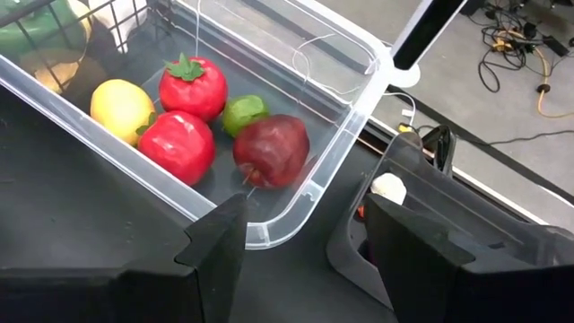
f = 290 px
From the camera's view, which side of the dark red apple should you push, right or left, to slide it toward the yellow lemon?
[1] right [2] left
[1] right
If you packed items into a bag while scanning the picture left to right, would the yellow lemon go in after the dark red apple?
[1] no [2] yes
[1] no
